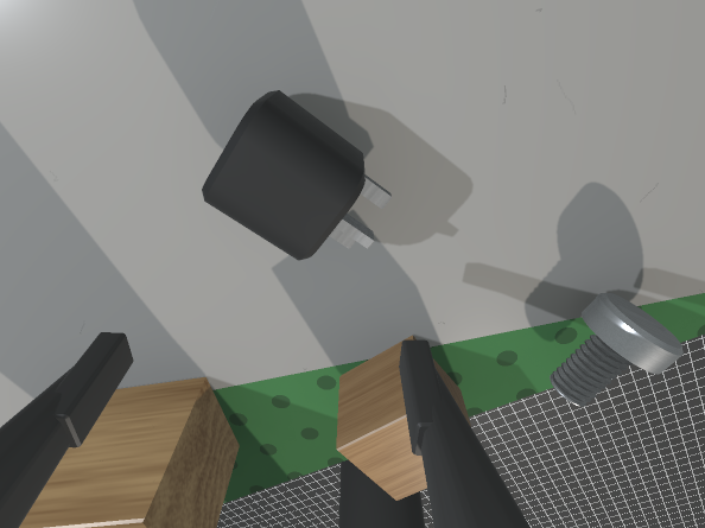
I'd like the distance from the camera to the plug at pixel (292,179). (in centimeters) That's 13.1 cm.
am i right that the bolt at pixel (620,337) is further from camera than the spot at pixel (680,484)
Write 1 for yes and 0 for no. 0
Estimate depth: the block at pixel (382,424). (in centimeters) Around 18.2 cm.
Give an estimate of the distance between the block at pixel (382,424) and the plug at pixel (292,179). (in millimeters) About 113 mm apart.
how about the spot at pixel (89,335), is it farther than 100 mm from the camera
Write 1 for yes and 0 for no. 1
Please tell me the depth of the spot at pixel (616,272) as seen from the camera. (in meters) 0.197 m or so.
